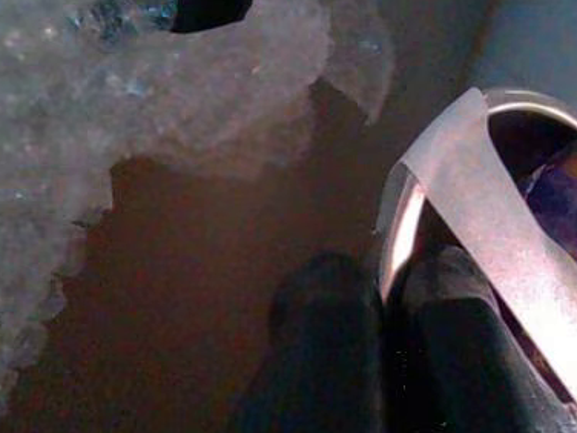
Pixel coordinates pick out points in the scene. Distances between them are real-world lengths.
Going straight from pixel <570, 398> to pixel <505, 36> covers 17.8 inches.
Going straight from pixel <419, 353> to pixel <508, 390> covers 0.5 inches.
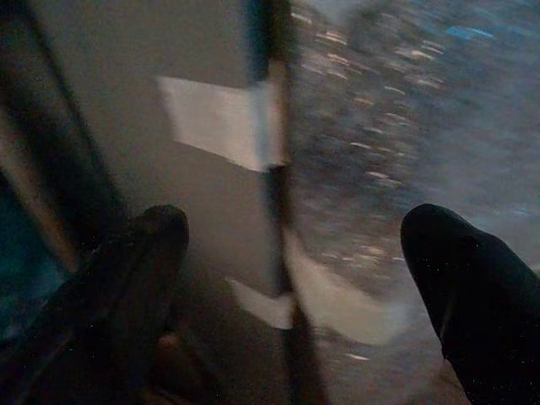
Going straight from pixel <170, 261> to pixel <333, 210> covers 2.3 inches.
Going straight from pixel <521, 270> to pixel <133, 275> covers 2.9 inches.
